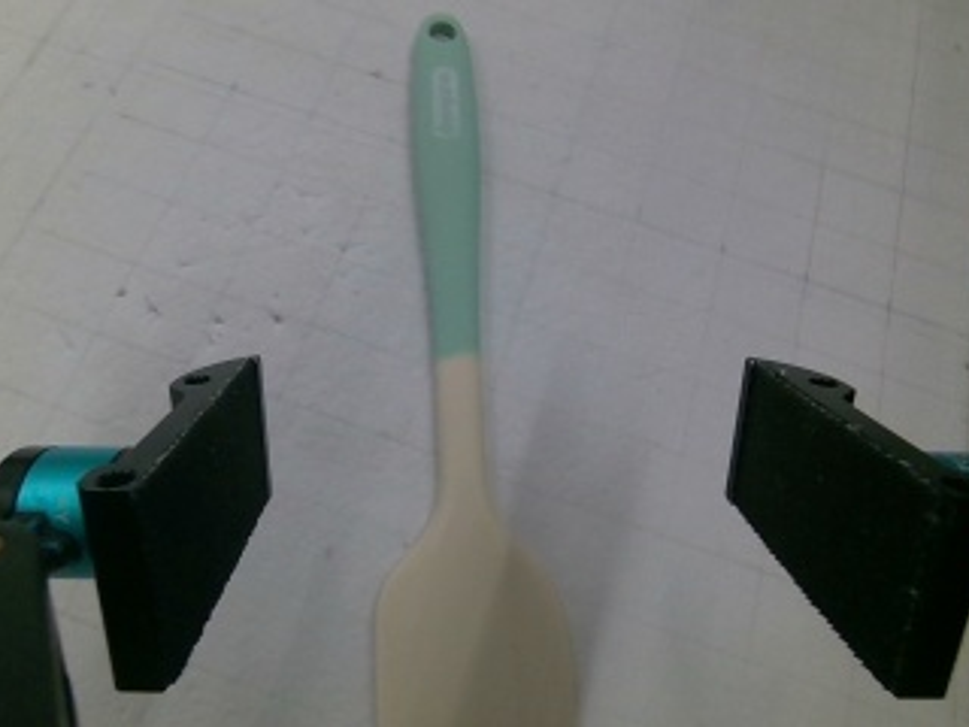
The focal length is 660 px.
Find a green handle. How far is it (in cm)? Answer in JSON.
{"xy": [446, 137], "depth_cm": 18.0}
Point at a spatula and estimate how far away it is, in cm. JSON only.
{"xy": [473, 631], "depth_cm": 14.2}
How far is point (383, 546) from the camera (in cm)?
14.7
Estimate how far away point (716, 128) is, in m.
0.19
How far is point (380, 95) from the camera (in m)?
0.19
